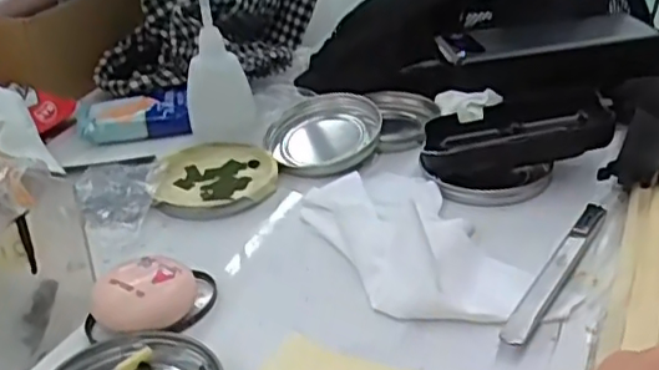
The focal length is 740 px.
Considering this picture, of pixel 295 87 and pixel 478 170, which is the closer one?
pixel 478 170

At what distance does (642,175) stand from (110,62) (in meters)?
0.41

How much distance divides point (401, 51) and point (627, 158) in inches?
8.04

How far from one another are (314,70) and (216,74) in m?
0.13

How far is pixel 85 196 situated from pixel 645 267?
317 mm

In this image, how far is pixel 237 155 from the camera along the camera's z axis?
493mm

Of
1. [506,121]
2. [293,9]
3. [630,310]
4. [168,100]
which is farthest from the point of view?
[293,9]

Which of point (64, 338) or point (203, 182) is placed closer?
point (64, 338)

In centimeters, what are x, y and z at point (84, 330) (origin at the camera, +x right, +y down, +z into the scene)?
(-11.5, 6.8, 34.9)

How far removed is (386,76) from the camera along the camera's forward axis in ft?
1.85

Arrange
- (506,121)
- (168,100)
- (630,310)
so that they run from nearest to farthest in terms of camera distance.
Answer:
(630,310) < (506,121) < (168,100)

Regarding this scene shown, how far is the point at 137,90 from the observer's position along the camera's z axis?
1.855 ft

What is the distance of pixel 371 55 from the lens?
0.58 metres

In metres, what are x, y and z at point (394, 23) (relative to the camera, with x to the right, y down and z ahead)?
(0.052, -0.130, 0.597)

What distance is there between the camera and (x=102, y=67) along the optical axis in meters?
0.60

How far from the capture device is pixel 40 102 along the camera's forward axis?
561mm

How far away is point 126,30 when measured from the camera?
60.9cm

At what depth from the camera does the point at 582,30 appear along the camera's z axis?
1.724 feet

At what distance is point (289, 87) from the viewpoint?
55.8cm

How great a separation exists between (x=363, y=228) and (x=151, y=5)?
30.0cm

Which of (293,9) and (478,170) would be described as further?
(293,9)

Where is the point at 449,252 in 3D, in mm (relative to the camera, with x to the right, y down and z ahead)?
(59, 33, 369)
